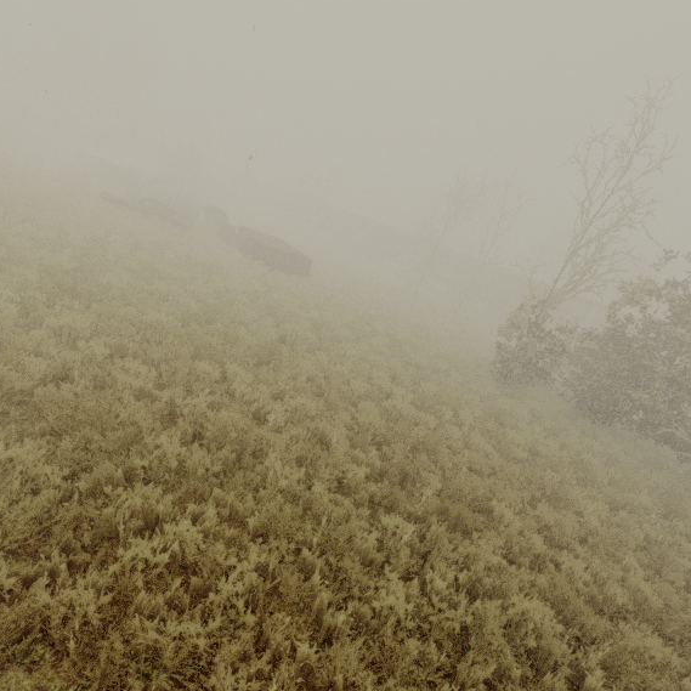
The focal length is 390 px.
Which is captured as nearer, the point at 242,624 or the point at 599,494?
the point at 242,624

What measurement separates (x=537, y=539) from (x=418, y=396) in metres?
4.59

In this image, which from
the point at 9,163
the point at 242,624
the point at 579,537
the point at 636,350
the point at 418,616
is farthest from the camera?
the point at 9,163

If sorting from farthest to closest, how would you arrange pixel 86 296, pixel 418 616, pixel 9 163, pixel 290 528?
pixel 9 163 > pixel 86 296 > pixel 290 528 > pixel 418 616

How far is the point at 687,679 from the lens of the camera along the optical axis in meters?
5.02

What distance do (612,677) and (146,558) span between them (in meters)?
5.75

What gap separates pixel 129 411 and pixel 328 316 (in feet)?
34.7

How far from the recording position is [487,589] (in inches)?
209

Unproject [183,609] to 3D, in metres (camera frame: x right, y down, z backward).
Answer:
(-1.60, 2.61, -3.86)

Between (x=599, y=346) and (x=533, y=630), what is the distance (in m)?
13.0

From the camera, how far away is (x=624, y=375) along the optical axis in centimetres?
1363

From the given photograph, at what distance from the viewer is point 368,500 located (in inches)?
256

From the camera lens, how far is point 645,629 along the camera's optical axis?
565cm

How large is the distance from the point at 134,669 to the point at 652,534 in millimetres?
9999

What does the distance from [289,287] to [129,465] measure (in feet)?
42.9

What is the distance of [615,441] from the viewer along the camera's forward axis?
1391 cm

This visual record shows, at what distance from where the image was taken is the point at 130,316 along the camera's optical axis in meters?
8.50

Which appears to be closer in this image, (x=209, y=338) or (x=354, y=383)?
(x=209, y=338)

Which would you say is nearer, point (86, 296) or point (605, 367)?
point (86, 296)

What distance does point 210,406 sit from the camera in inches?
281
